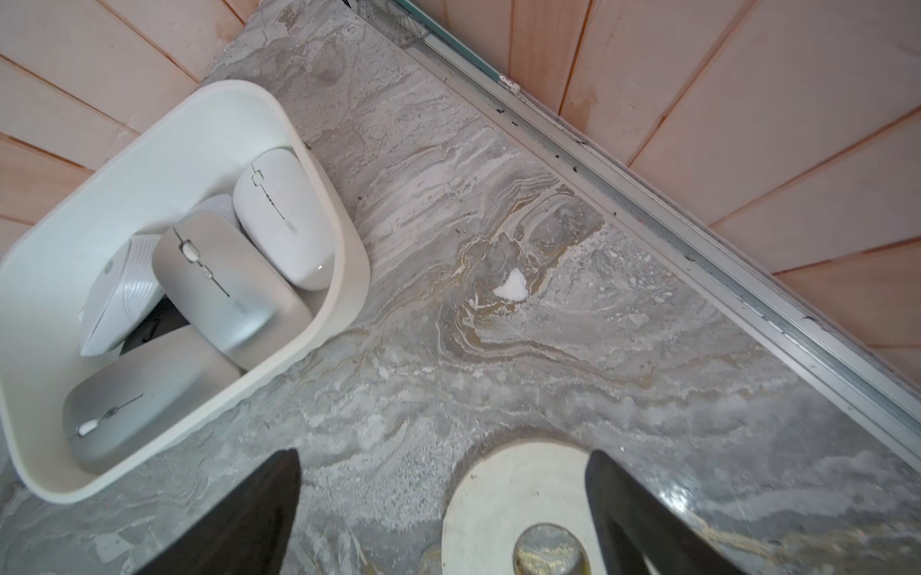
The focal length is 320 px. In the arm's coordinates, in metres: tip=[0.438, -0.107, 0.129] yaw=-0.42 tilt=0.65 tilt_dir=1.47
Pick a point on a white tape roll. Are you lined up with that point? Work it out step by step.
White tape roll: at (518, 498)
Going straight down, the gripper lands at: (486, 396)
Error right in the picture ≈ 0.019 m
Error up in the picture ≈ -0.052 m
Picture right, in the arm's axes = (cos(yaw), sin(yaw)) = (cos(-0.42), sin(-0.42)) = (0.913, -0.408)
Picture up, in the arm's axes = (-sin(yaw), cos(yaw)) = (0.408, 0.913)
Move = error right · picture right + error up · picture up = 0.019 · (0.913, -0.408) + (-0.052) · (0.408, 0.913) = (-0.004, -0.055) m
New position = tip + move = (0.438, -0.107) + (-0.004, -0.055) = (0.434, -0.162) m
Distance to move = √((-0.004)² + (-0.055)²) = 0.055 m
Lined up (within 0.02 m)? 0.055 ≥ 0.02, so no
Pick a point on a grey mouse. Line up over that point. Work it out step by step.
Grey mouse: at (219, 278)
Going straight down, the gripper lands at: (486, 396)
Error right in the picture ≈ -0.160 m
Error up in the picture ≈ 0.067 m
Picture right, in the arm's axes = (cos(yaw), sin(yaw)) = (cos(-0.42), sin(-0.42)) = (0.913, -0.408)
Picture up, in the arm's axes = (-sin(yaw), cos(yaw)) = (0.408, 0.913)
Move = error right · picture right + error up · picture up = -0.160 · (0.913, -0.408) + 0.067 · (0.408, 0.913) = (-0.119, 0.126) m
New position = tip + move = (0.438, -0.107) + (-0.119, 0.126) = (0.319, 0.019) m
Distance to move = √((-0.119)² + 0.126²) = 0.173 m
Lined up to begin with (within 0.02 m)? 0.173 ≥ 0.02, so no
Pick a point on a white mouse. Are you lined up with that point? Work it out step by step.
White mouse: at (284, 219)
Going straight down, the gripper lands at: (486, 396)
Error right in the picture ≈ -0.127 m
Error up in the picture ≈ 0.105 m
Picture right, in the arm's axes = (cos(yaw), sin(yaw)) = (cos(-0.42), sin(-0.42)) = (0.913, -0.408)
Picture up, in the arm's axes = (-sin(yaw), cos(yaw)) = (0.408, 0.913)
Move = error right · picture right + error up · picture up = -0.127 · (0.913, -0.408) + 0.105 · (0.408, 0.913) = (-0.073, 0.148) m
New position = tip + move = (0.438, -0.107) + (-0.073, 0.148) = (0.365, 0.041) m
Distance to move = √((-0.073)² + 0.148²) = 0.165 m
Lined up (within 0.02 m)? 0.165 ≥ 0.02, so no
